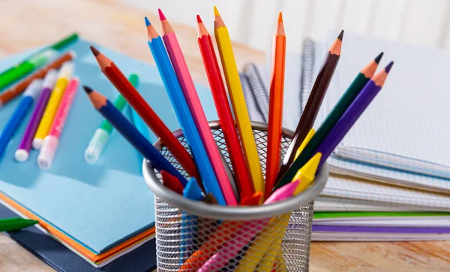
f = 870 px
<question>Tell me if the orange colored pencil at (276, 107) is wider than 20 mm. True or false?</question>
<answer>False</answer>
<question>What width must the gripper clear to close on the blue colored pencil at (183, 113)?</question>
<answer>Roughly 7 mm</answer>
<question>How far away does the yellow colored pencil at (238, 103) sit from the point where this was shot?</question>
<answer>Roughly 469 mm</answer>
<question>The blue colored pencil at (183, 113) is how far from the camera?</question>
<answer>Roughly 451 mm</answer>
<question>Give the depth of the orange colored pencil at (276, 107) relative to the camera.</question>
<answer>Roughly 479 mm</answer>
